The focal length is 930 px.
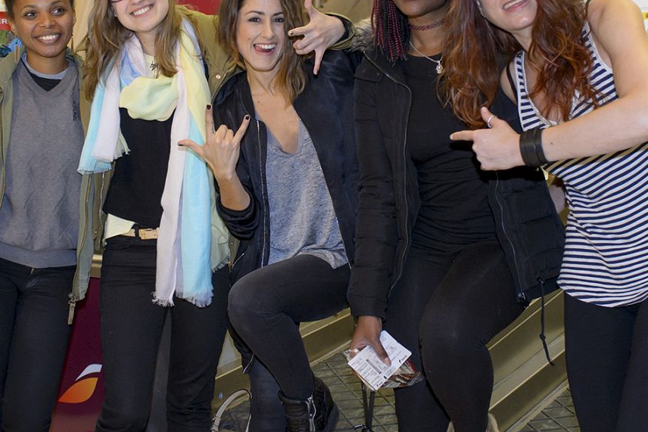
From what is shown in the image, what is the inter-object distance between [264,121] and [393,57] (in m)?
0.42

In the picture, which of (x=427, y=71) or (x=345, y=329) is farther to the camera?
(x=345, y=329)

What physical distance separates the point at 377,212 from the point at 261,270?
37 centimetres

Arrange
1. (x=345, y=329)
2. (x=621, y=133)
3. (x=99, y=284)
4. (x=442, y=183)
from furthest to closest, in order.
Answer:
1. (x=345, y=329)
2. (x=99, y=284)
3. (x=442, y=183)
4. (x=621, y=133)

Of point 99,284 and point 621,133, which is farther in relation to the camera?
point 99,284

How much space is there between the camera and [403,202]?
2.46 meters

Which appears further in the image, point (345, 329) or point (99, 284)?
point (345, 329)

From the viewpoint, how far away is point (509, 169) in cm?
229

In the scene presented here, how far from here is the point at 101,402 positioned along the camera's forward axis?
3.56 metres

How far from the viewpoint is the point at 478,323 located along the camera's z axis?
227 cm

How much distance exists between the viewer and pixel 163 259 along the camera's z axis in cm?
267

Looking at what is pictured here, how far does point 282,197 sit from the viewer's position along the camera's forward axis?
2672mm

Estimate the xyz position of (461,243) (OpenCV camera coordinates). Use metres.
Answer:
(0.36, 0.07, 2.47)

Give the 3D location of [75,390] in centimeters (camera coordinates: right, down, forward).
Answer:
(-95, 66, 356)

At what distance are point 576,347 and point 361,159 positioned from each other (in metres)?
0.76

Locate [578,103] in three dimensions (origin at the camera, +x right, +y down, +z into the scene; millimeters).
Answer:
(571, -254, 2082)

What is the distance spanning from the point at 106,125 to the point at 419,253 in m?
0.99

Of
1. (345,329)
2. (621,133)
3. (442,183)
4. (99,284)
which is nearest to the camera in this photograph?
(621,133)

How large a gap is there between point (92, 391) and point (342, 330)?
3.57ft

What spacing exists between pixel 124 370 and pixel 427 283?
3.11ft

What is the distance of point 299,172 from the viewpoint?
8.70 feet

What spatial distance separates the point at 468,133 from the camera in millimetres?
2080

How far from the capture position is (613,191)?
203 centimetres
